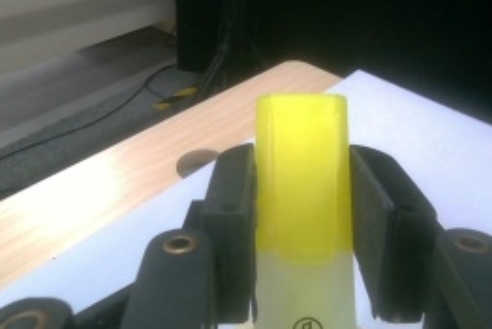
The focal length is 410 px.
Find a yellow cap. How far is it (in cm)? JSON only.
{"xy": [303, 128], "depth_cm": 8.9}
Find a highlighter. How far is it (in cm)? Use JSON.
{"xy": [305, 324], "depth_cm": 8.2}
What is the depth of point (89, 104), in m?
1.643
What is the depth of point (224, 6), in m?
1.352
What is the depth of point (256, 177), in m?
0.088
